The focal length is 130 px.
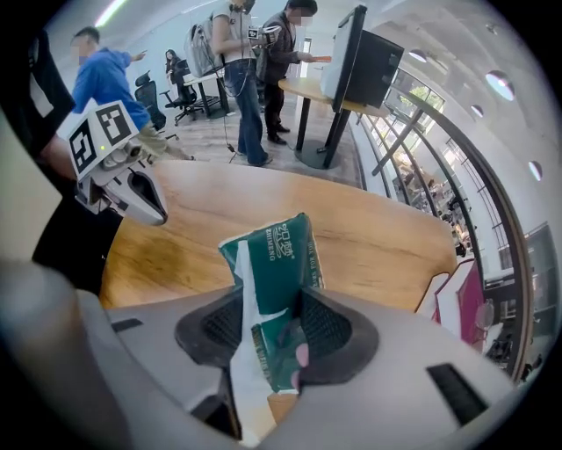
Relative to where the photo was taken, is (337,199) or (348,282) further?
(337,199)

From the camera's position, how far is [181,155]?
1460mm

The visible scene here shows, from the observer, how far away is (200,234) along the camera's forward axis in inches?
9.05

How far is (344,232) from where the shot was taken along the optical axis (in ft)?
0.781

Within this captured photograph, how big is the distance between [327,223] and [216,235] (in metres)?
0.209

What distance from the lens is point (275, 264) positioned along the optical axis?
101 millimetres

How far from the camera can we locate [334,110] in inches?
18.43

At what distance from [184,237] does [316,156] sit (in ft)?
5.004

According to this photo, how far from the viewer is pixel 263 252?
0.103 metres

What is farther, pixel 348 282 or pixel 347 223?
pixel 347 223

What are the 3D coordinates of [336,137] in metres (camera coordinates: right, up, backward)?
(0.516, 0.758, -1.022)

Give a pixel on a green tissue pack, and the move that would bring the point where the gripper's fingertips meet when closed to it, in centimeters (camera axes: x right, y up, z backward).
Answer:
(278, 264), offset (0.6, 1.9, 0.6)

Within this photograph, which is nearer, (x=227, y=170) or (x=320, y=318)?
(x=320, y=318)

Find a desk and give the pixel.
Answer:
[307,89]

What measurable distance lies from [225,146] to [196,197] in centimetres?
162.5

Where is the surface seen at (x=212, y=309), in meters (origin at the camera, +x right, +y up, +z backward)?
(-0.037, -0.049, -0.061)

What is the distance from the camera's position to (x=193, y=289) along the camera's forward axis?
7.41 inches

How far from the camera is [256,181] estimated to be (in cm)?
28.3

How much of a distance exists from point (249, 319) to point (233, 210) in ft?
0.656
